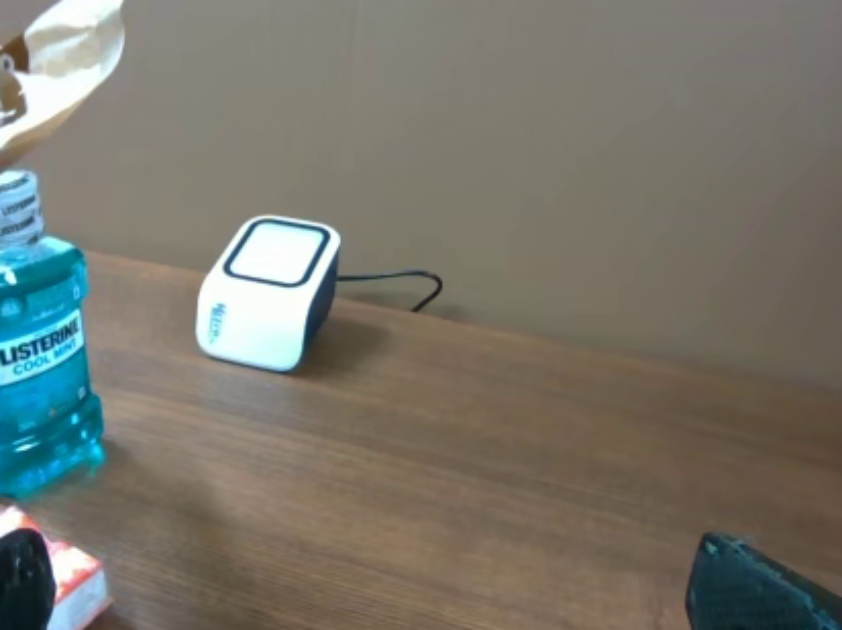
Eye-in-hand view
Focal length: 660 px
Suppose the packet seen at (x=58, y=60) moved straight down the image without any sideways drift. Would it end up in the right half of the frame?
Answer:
no
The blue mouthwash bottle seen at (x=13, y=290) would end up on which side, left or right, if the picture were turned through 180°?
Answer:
right
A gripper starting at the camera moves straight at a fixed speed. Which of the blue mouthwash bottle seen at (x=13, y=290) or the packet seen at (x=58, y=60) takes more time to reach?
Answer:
the blue mouthwash bottle
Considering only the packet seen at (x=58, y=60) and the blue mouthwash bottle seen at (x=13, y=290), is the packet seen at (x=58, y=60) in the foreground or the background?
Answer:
the foreground
